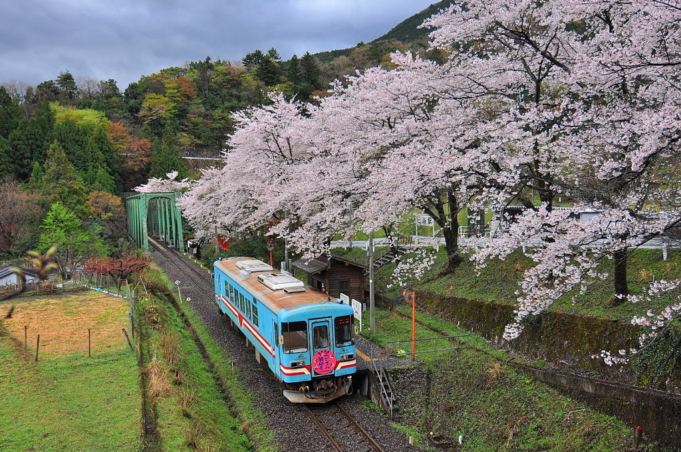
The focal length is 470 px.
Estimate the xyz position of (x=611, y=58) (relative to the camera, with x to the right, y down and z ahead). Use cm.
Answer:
(398, -246, 687)

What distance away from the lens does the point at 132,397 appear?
355 inches

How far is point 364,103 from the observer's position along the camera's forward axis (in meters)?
13.7

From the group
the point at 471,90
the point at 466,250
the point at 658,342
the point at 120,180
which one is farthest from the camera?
the point at 120,180

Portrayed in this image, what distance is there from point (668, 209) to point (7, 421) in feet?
37.1

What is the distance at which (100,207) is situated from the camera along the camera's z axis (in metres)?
30.6

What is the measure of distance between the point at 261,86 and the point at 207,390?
146 feet

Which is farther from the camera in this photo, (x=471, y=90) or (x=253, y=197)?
(x=253, y=197)

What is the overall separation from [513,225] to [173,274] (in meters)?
20.4

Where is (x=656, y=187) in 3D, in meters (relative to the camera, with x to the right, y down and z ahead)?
(5.39, -0.66, 7.97)

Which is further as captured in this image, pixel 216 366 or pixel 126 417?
pixel 216 366

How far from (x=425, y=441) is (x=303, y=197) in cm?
857

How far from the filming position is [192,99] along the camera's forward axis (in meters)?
55.0

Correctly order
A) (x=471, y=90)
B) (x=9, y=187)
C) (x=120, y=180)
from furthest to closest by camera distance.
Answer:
(x=120, y=180), (x=9, y=187), (x=471, y=90)

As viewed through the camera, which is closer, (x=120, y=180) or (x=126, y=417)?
(x=126, y=417)

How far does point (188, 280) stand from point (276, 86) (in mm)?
31043

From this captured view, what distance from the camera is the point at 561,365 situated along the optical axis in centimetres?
878

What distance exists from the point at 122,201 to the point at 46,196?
12820 millimetres

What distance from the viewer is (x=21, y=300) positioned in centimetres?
1670

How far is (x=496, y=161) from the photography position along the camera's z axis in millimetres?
10164

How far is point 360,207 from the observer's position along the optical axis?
13031mm

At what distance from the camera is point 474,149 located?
32.0ft

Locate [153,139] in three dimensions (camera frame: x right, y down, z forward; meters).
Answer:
(-18.85, -8.70, 47.25)
